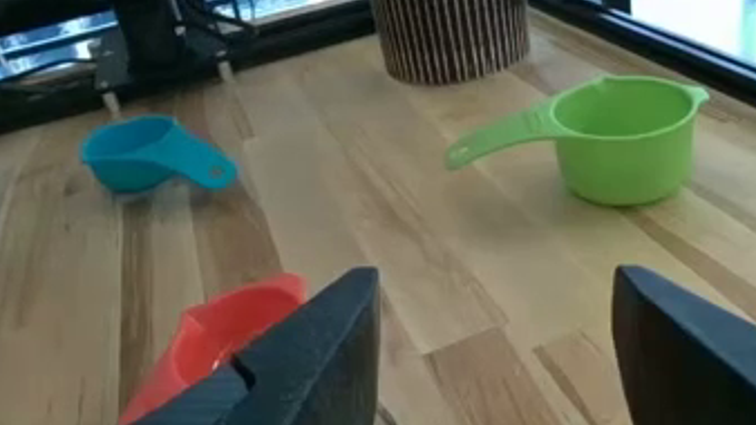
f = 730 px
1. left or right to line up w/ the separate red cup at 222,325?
left
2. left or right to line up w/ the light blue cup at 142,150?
left
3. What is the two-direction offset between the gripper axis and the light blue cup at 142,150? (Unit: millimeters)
211 mm to the left; 102 mm down
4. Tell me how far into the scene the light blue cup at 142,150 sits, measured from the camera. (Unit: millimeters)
490 mm
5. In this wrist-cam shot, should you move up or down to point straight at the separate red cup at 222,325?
down
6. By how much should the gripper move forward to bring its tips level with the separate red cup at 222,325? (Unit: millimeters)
184 mm
